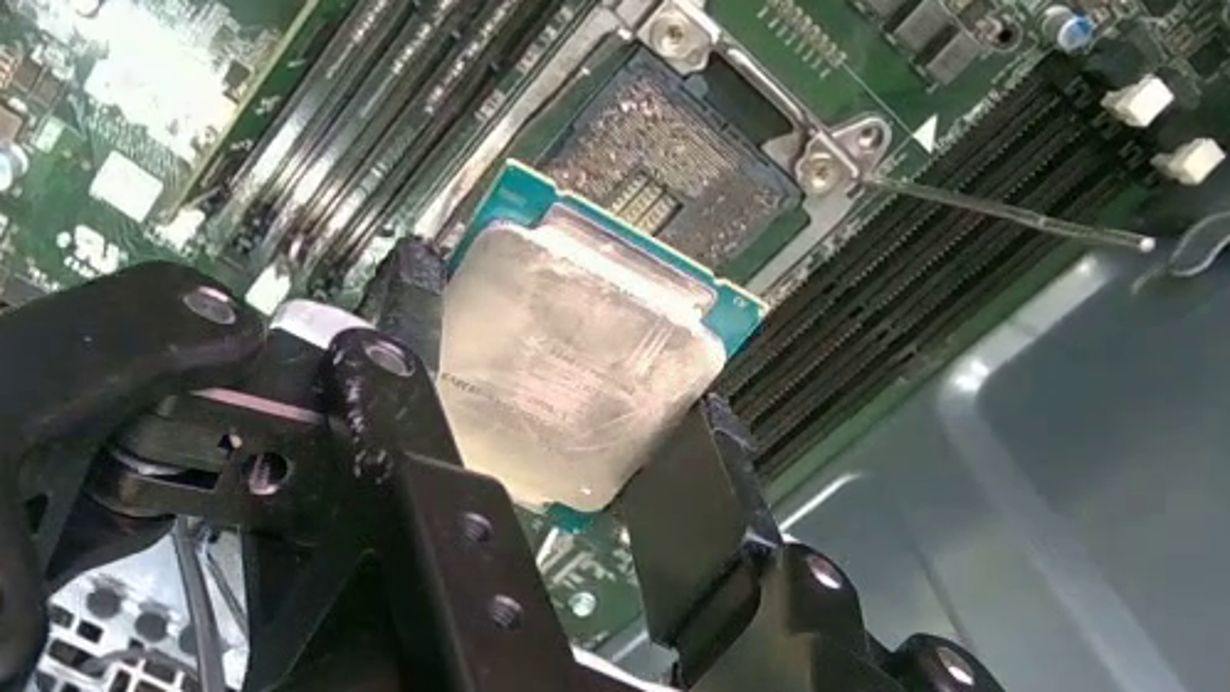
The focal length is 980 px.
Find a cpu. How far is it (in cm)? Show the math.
Position in the image: (576, 367)
Opposite edges: (445, 285), (675, 421)
Apparent size = sqrt((675 - 445)^2 + (421 - 285)^2) = 267 px
Real size: about 4.1 cm
Depth = focal length * real size / apparent size = 980 * 4.1 / 267 = 15.0 cm
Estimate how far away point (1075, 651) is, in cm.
18.5
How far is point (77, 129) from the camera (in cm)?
21.6
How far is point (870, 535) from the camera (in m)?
0.243
